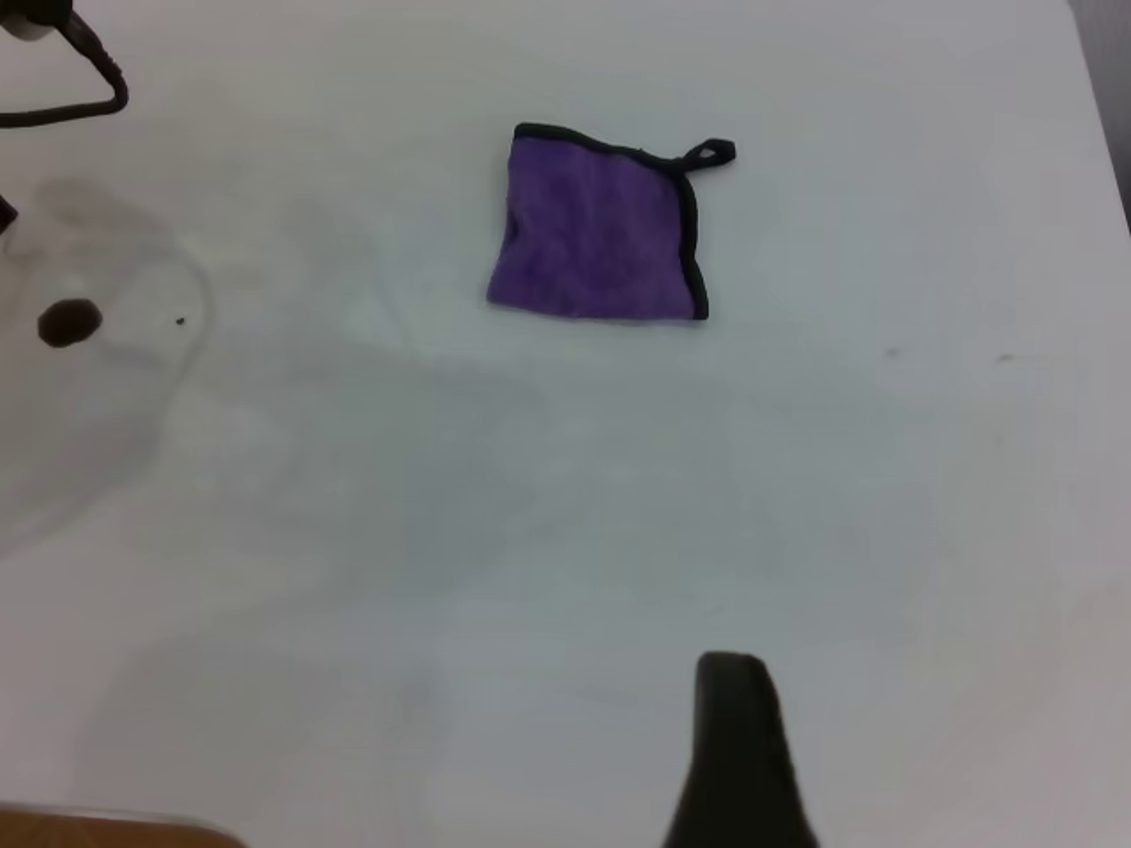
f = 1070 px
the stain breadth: 3 centimetres
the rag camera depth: 58 centimetres
